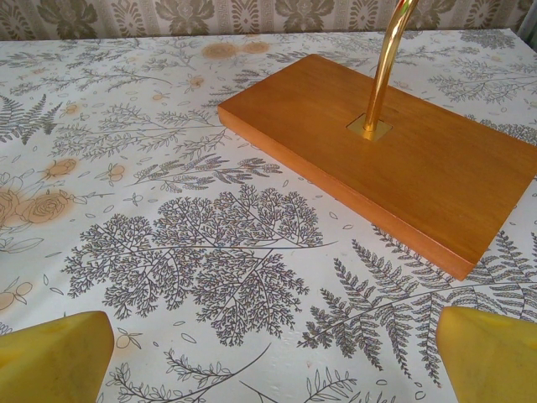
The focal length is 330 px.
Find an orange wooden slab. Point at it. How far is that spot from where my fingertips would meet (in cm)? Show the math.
Where the fingertips would meet: at (275, 326), depth ≈ 9.3 cm
Orange wooden slab: at (394, 151), depth ≈ 22.6 cm
Forward = object depth - fingertip depth = 22.6 - 9.3 = 13.3 cm
Right of the fingertips ≈ 8.4 cm
Down from the fingertips ≈ -7.0 cm
Total distance = √(forward² + right² + down²) = √(13.3² + 8.4² + (-7.0)²) = 17.2 cm
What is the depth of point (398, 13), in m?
0.18
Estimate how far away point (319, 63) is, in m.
0.31
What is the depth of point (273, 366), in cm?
15.6
